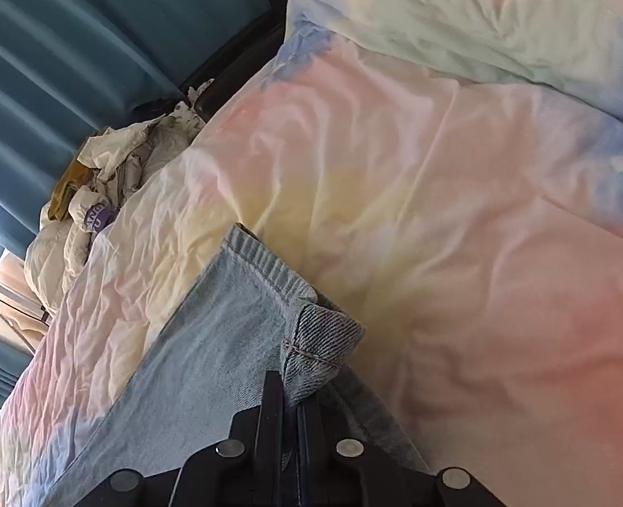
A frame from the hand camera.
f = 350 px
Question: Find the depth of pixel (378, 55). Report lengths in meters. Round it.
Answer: 0.35 meters

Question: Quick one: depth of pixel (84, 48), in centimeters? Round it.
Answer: 101 centimeters

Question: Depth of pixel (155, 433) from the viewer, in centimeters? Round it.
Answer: 24 centimeters

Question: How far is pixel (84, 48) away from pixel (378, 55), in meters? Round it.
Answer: 1.34 meters

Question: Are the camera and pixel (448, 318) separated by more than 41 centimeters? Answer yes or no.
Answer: no

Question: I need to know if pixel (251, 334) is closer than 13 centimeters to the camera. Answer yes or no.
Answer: no

